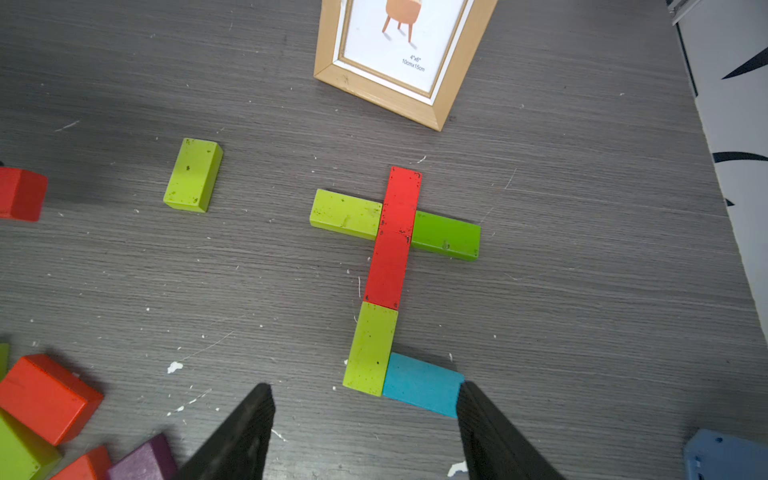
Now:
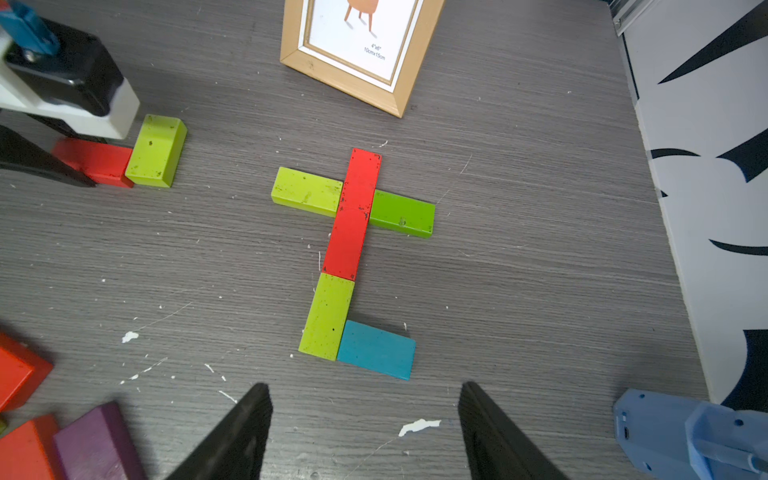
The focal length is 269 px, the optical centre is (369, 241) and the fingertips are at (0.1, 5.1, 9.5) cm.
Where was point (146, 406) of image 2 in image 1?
[193, 438]
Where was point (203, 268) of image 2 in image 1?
[243, 296]
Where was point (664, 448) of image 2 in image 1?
out of view
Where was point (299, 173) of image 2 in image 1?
[337, 195]
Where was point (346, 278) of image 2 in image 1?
[389, 307]
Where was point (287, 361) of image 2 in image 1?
[330, 394]
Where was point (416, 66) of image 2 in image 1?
[459, 77]
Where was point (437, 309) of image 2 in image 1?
[484, 339]
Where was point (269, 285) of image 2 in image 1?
[309, 312]
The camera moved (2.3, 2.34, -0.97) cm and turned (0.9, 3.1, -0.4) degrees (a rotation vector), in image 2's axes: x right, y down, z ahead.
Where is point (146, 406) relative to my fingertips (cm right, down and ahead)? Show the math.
In image 1: (193, 438)
Lens distortion: small
Without the rotation = (193, 438) rotated by (-0.9, -3.1, 0.4) degrees = (168, 451)
Shift in y = 451 - 406 = 45 px
Pixels from centre = 451 - 241 = 210 px
Depth = (focal length × move down - pixels from centre × move ahead) / shift = (269 × 2.34 - 210 × (-0.97)) / 45 = (629.46 - (-203.7)) / 45 = 833.16 / 45 = 18.5 cm
Right of the camera ≈ -15.4 cm
Down from the camera ≈ 10.6 cm
From the fingertips = (right, down, depth) - fingertips = (-15.4, 10.6, 18.5) - (0.1, 5.1, 9.5) = (-15.5, 5.5, 9.0) cm
Between the fingers? no
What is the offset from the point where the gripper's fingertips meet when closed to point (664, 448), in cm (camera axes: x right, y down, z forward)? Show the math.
In image 1: out of view, so can't triangulate
Estimated depth ≈ 18.5 cm
Right of the camera ≈ 20.3 cm
Down from the camera ≈ 13.2 cm
From the fingertips = (right, down, depth) - fingertips = (20.3, 13.2, 18.5) - (0.1, 5.1, 9.5) = (20.2, 8.1, 9.0) cm
Between the fingers? no
